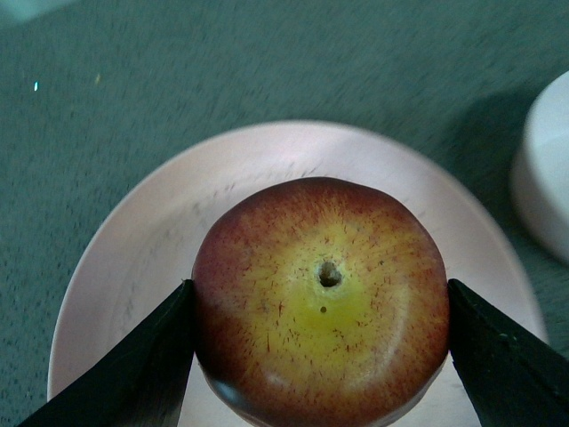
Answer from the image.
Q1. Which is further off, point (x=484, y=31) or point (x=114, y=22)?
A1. point (x=114, y=22)

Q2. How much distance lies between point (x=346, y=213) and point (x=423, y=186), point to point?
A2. 4.7 inches

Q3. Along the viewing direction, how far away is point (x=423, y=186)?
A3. 7.4 inches

